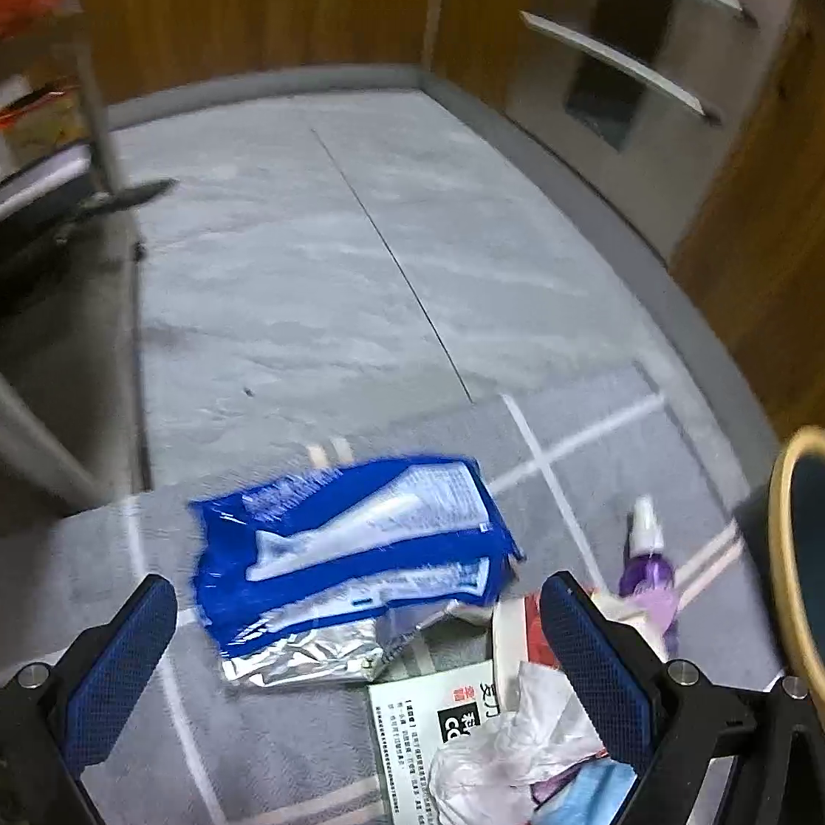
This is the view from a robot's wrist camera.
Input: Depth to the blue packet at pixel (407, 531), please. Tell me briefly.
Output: Approximately 20.6 cm.
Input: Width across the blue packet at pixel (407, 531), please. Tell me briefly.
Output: That'd be about 7.6 cm.
